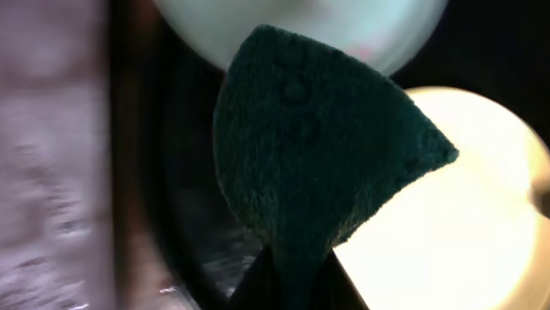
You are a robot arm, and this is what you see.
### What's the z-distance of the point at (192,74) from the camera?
213 mm.

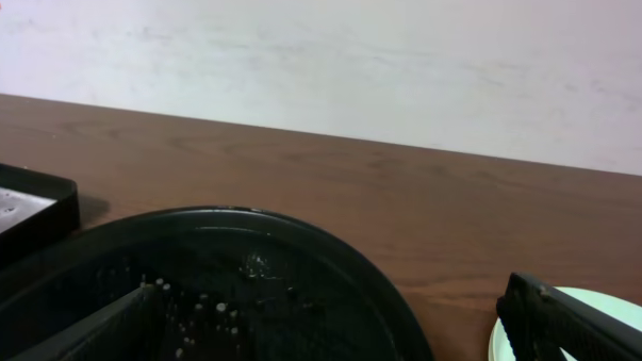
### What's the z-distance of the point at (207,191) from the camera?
447 mm.

